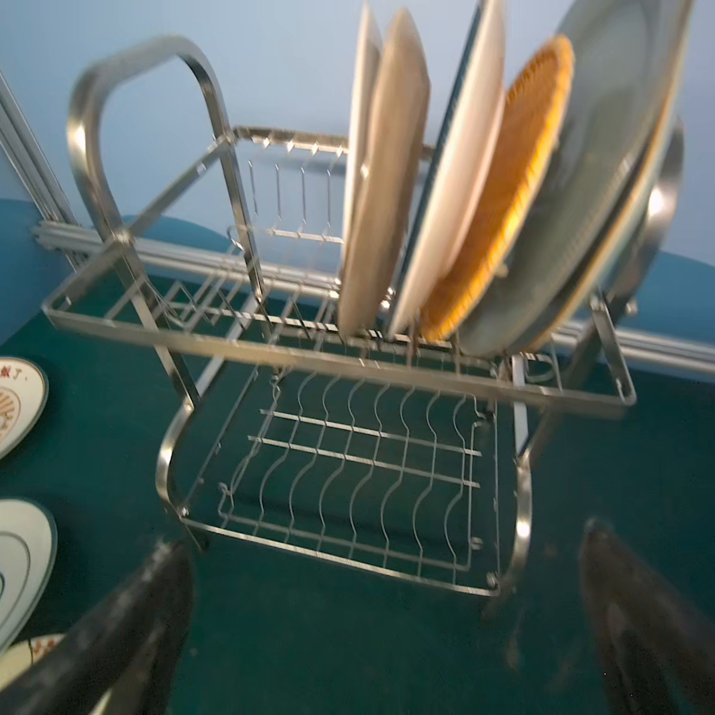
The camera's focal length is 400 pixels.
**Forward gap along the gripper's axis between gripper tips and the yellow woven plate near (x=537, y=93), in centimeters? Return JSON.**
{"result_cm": 15.4}

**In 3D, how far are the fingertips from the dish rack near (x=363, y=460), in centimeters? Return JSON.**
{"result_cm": 42.5}

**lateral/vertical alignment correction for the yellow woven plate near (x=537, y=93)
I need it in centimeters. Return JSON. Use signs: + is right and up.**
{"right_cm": 7.9, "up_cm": 9.5}

